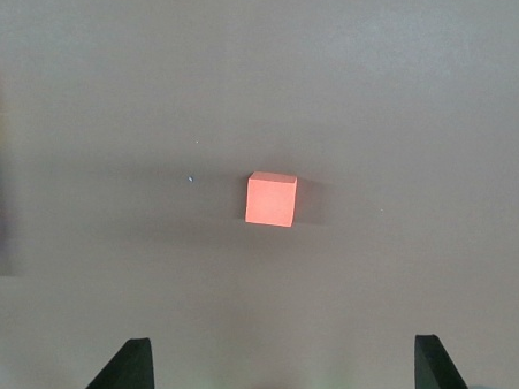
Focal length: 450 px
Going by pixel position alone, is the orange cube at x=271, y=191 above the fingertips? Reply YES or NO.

YES.

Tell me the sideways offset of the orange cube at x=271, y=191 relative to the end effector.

Left 4.1 centimetres.

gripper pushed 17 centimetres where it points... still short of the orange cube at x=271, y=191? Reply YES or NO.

YES.

